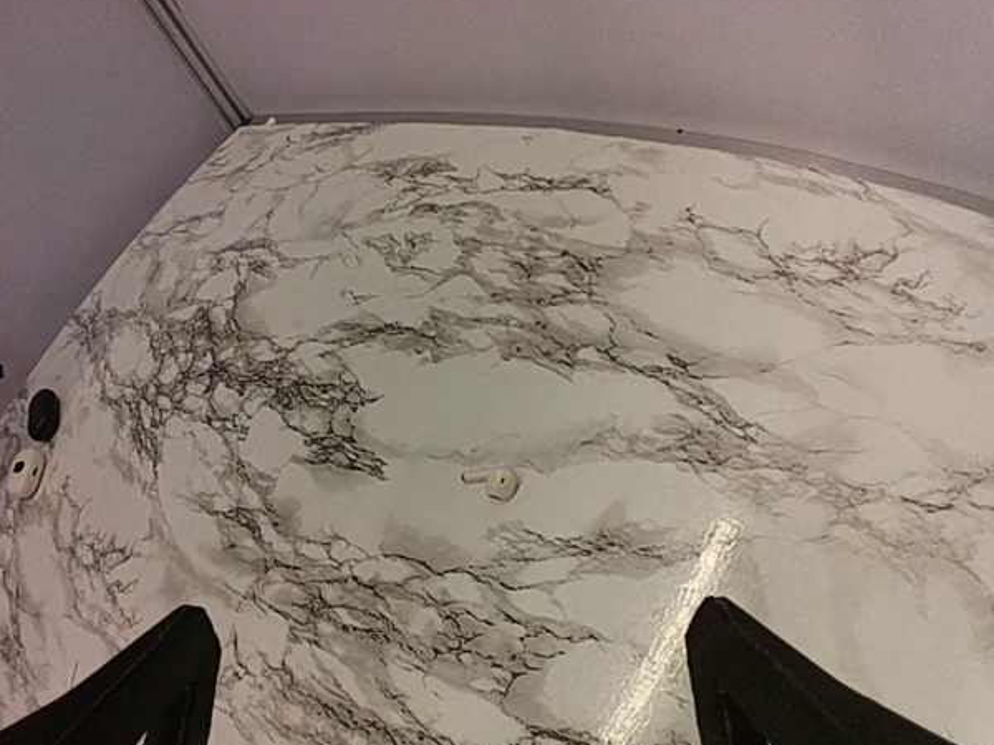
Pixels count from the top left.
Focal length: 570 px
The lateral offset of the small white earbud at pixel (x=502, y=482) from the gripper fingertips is 3 centimeters to the right.
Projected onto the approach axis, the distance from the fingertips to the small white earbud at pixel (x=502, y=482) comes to 17 centimeters.
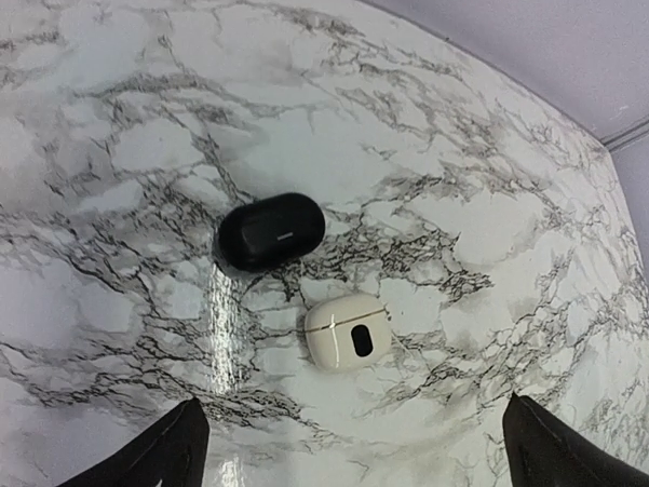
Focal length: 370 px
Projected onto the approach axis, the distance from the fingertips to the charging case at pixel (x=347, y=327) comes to 10 centimeters.
